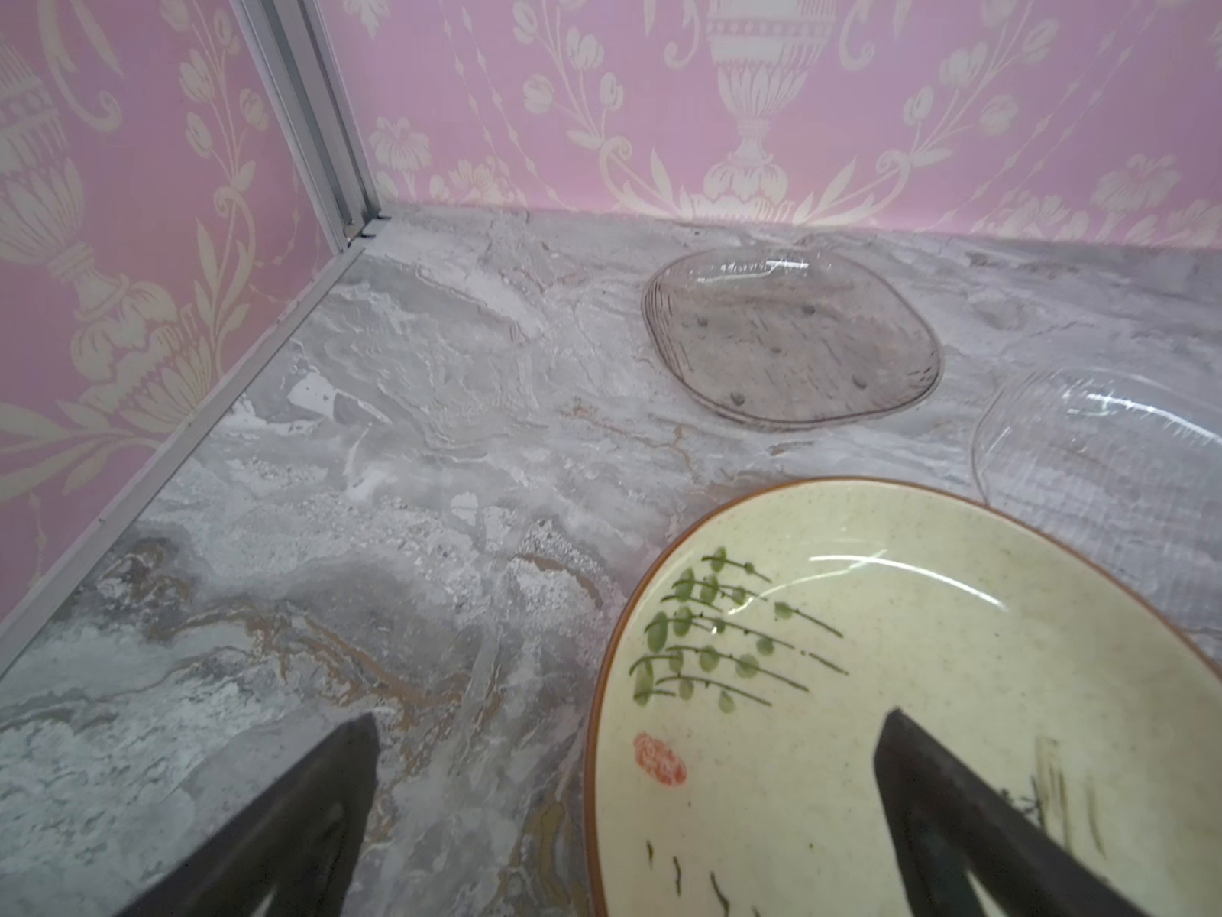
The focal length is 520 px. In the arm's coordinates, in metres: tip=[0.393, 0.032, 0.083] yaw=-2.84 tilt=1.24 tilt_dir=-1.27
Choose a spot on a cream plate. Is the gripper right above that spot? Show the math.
Cream plate: pixel (930, 675)
Going straight down, the gripper lands at: (617, 805)
Offset right in the picture ≈ 0.103 m
Offset up in the picture ≈ 0.038 m
Picture right, in the arm's axes = (cos(yaw), sin(yaw)) = (cos(-2.84), sin(-2.84)) = (-0.955, -0.297)
Picture up, in the arm's axes = (-sin(yaw), cos(yaw)) = (0.297, -0.955)
Move = offset right × picture right + offset up × picture up = 0.103 × (-0.955, -0.297) + 0.038 × (0.297, -0.955) = (-0.087, -0.067) m
New position = tip + move = (0.393, 0.032) + (-0.087, -0.067) = (0.306, -0.035) m
Distance to move = √((-0.087)² + (-0.067)²) = 0.110 m
Lined up (within 0.02 m)? 0.110 ≥ 0.02, so no
